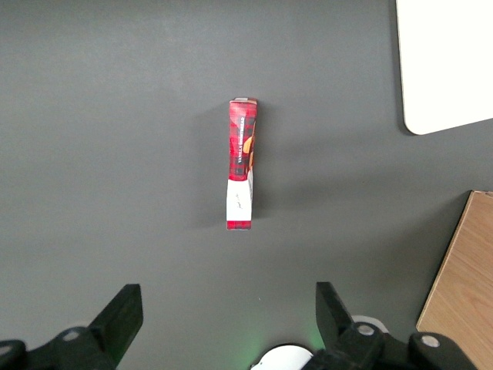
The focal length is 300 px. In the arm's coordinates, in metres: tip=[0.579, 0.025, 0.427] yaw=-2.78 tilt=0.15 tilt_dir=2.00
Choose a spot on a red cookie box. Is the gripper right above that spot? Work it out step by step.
Red cookie box: pixel (241, 164)
Where the gripper would land: (237, 157)
Offset right in the picture ≈ 0.007 m
Offset up in the picture ≈ -0.013 m
Picture right, in the arm's axes = (cos(yaw), sin(yaw)) = (cos(-2.78), sin(-2.78)) = (-0.935, -0.354)
Picture up, in the arm's axes = (-sin(yaw), cos(yaw)) = (0.354, -0.935)
Move = offset right × picture right + offset up × picture up = 0.007 × (-0.935, -0.354) + (-0.013) × (0.354, -0.935) = (-0.011, 0.010) m
New position = tip + move = (0.579, 0.025) + (-0.011, 0.010) = (0.568, 0.035) m
Distance to move = √((-0.011)² + 0.010²) = 0.015 m
Lined up (within 0.02 m)? 0.015 < 0.02, so yes
